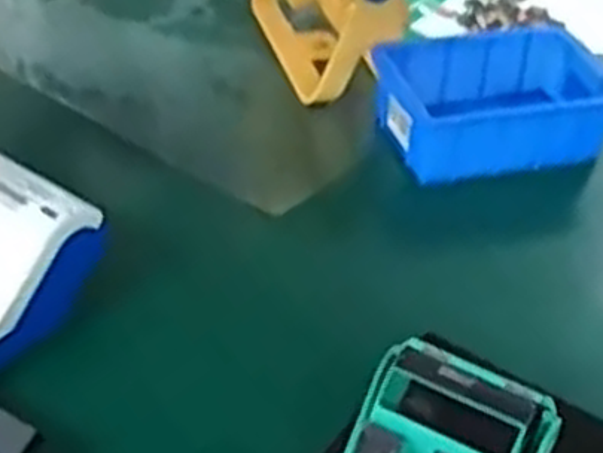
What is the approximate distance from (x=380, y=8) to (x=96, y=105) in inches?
8.11

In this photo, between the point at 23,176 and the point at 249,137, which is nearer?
the point at 23,176

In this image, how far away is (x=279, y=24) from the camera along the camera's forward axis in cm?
81.2

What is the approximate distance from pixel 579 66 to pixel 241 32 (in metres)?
0.256

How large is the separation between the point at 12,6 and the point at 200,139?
7.16 inches

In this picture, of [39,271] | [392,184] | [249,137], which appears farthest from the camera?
[249,137]

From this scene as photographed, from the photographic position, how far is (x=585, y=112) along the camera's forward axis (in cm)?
66.4

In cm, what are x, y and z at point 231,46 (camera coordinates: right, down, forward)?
(-5.1, -13.3, 79.3)

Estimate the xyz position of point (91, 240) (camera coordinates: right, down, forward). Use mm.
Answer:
(-106, 7, 552)

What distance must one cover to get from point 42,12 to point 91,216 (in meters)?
0.329

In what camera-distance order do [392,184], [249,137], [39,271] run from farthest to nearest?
[249,137]
[392,184]
[39,271]

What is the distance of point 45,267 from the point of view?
531mm

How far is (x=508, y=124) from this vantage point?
661 millimetres

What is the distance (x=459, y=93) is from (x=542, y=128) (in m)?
0.083

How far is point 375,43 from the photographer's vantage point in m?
0.706

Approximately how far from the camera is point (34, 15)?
0.810 meters

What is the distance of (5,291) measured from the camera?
0.530 m

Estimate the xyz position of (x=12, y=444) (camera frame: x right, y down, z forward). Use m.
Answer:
(-0.123, 0.093, 0.470)

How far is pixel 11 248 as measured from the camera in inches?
21.06

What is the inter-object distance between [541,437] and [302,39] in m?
0.432

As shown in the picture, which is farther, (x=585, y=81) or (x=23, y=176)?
(x=585, y=81)

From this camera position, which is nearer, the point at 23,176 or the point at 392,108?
the point at 23,176

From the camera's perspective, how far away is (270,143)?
30.22 inches
